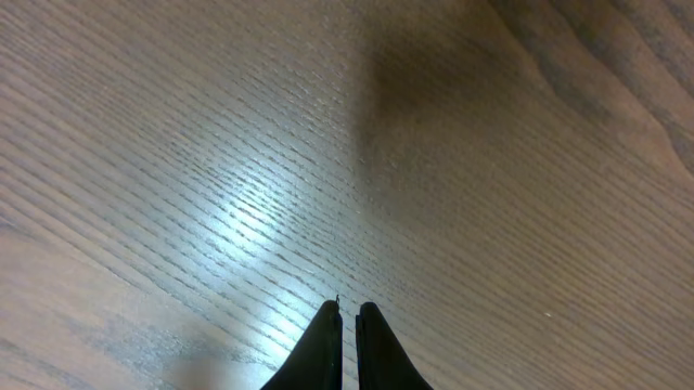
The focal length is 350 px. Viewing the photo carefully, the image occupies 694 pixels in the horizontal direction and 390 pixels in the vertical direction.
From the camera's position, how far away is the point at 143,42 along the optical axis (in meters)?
0.141

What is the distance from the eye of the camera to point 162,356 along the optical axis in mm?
184

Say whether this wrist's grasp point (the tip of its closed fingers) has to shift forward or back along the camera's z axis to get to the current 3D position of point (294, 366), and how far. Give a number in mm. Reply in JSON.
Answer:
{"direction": "back", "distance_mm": 34}

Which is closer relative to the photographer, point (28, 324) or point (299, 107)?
point (299, 107)

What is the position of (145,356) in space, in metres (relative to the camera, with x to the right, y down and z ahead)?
(-0.108, 0.085, 0.184)

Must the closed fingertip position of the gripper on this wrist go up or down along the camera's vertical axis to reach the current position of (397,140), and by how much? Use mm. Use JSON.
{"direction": "up", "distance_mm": 58}

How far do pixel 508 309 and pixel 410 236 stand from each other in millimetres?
64

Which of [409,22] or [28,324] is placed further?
[28,324]

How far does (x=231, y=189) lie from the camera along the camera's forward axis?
15.8 centimetres

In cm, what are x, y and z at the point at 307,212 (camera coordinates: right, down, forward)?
(-1.9, 0.8, 16.1)

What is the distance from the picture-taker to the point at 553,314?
0.175 m

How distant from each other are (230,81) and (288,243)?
75 mm

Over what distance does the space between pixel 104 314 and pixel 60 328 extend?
0.087ft

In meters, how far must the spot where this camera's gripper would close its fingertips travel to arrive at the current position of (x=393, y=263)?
0.076

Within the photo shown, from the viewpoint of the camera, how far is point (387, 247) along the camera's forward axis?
166mm

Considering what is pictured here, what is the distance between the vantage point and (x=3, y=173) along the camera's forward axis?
6.17 inches

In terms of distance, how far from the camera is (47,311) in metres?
0.177

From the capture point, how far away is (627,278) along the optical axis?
17.0cm

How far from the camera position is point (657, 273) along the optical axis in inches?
6.63

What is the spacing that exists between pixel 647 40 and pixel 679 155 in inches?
2.07

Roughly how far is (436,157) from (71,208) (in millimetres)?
168

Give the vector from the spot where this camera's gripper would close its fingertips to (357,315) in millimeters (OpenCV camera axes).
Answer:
(4, 26, 79)

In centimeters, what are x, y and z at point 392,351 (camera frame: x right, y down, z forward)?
(0.8, 2.9, 6.6)

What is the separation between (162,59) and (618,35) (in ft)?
0.605

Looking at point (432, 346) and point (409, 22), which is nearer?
point (409, 22)
